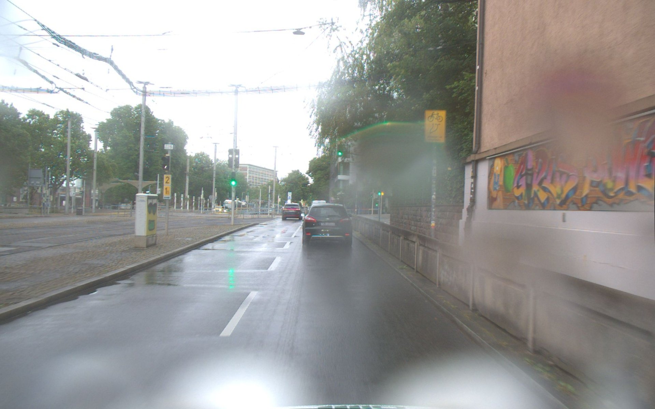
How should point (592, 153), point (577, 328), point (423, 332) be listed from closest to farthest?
point (577, 328) < point (423, 332) < point (592, 153)

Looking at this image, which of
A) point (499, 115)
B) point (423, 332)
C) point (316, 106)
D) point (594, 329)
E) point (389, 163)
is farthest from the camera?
point (316, 106)

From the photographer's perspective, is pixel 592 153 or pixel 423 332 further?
pixel 592 153

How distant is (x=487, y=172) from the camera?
13.9 meters

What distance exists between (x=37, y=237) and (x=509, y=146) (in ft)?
58.6

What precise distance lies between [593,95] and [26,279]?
32.8ft

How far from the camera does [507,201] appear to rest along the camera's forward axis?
12251 mm

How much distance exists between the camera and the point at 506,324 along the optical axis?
6305mm

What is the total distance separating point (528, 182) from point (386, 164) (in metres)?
20.5

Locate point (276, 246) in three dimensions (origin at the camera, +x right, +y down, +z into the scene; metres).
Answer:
(-1.99, 1.54, 19.40)

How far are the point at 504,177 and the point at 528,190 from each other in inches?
55.6

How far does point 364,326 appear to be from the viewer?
7034mm

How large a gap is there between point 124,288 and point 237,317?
3407mm

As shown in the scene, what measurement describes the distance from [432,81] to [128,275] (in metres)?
14.3

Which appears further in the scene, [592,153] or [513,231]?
[513,231]

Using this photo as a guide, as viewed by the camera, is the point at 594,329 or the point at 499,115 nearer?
the point at 594,329

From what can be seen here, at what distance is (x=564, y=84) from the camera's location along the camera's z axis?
9.83m

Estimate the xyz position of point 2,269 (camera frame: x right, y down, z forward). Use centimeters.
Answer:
(-643, 127, 1072)

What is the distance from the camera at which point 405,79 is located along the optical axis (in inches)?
874

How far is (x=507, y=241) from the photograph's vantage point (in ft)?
41.8

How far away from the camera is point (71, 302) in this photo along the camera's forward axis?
8541mm

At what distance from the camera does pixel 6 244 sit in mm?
16298

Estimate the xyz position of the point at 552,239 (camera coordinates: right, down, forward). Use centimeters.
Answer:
(389, 65, 977)
